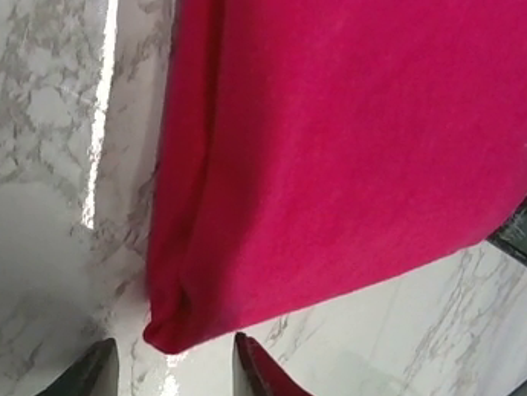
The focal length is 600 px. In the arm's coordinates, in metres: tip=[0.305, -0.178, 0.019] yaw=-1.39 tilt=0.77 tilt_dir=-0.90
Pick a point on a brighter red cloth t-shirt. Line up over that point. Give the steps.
Brighter red cloth t-shirt: at (378, 64)
Going straight down, the gripper lands at: (162, 345)
Offset right in the picture ≈ 0.058 m
Offset up in the picture ≈ 0.063 m
Picture right, in the arm's axes = (cos(yaw), sin(yaw)) = (cos(-1.39), sin(-1.39)) = (0.180, -0.984)
Picture up, in the arm's axes = (-sin(yaw), cos(yaw)) = (0.984, 0.180)
Move = offset right × picture right + offset up × picture up = 0.058 × (0.180, -0.984) + 0.063 × (0.984, 0.180) = (0.072, -0.046) m
Target = tip + move = (0.305, -0.178) + (0.072, -0.046) = (0.377, -0.224) m
Distance to move = √(0.072² + (-0.046)²) = 0.085 m
Lined up already (within 0.02 m)? 0.085 ≥ 0.02, so no
